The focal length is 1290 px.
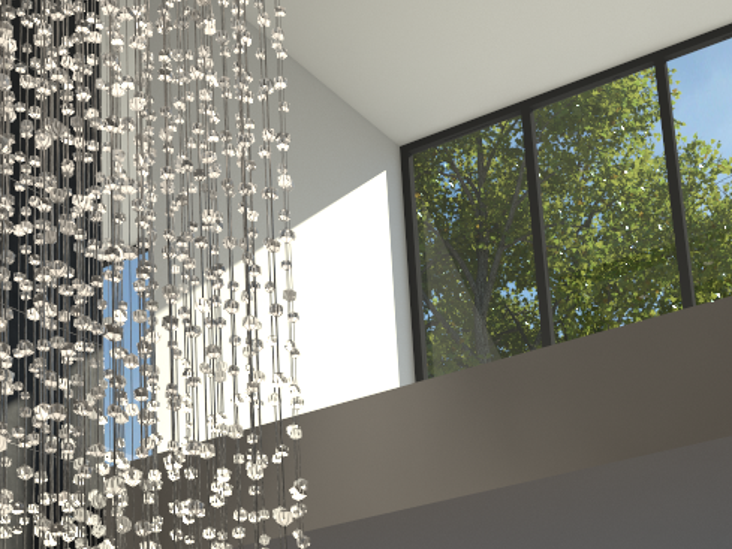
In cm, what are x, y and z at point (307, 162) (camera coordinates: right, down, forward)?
(-31, -60, 761)

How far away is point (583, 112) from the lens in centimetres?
798

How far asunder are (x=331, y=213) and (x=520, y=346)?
1320mm

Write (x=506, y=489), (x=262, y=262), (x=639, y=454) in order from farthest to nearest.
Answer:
1. (x=262, y=262)
2. (x=506, y=489)
3. (x=639, y=454)

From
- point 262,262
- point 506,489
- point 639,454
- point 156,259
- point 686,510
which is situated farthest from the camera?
point 262,262

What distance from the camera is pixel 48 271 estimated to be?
11.6ft

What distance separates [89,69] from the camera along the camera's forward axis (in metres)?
4.99

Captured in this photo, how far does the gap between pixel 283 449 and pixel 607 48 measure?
4.80 meters

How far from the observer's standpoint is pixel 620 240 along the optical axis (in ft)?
24.7

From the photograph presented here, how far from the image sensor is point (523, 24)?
24.8ft

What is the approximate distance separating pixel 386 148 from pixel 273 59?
1147 millimetres

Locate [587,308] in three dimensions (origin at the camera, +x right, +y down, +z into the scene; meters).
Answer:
(1.27, 0.19, 7.49)

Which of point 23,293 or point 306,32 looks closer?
point 23,293

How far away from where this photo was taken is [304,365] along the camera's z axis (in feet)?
22.9

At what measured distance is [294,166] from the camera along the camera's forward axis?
7.48 meters

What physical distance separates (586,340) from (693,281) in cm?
263

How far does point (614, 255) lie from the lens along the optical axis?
7.51 metres

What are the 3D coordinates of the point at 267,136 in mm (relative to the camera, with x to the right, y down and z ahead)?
(-284, -389, 4057)

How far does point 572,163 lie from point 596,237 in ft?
1.70

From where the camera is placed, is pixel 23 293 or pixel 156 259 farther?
pixel 156 259

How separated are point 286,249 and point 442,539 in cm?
227

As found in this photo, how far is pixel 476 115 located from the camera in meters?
8.37

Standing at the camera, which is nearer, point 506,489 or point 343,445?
point 506,489
